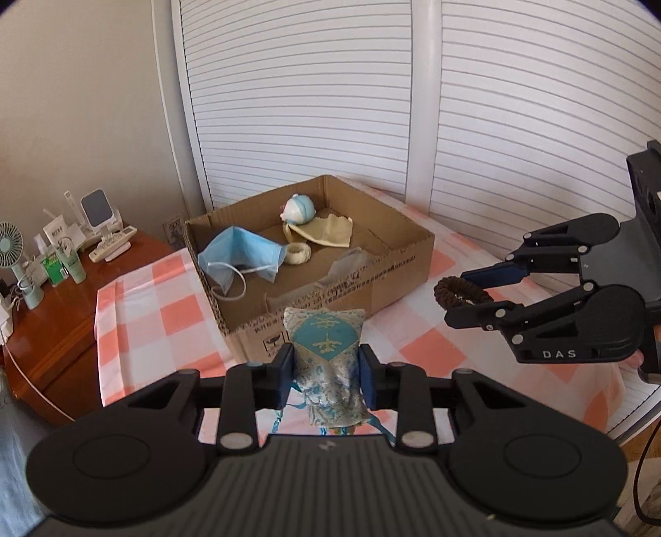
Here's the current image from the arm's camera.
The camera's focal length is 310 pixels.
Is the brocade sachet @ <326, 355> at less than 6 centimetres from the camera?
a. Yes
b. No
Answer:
b
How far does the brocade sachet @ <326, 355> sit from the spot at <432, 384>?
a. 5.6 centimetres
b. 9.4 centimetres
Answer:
a
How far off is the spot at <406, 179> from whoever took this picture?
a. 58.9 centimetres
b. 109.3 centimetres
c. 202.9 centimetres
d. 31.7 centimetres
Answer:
a
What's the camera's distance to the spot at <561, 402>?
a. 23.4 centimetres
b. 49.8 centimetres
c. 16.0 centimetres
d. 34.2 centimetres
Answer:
a
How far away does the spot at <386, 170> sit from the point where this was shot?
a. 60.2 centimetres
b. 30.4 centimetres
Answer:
a
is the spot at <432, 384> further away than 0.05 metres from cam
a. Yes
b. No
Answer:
a
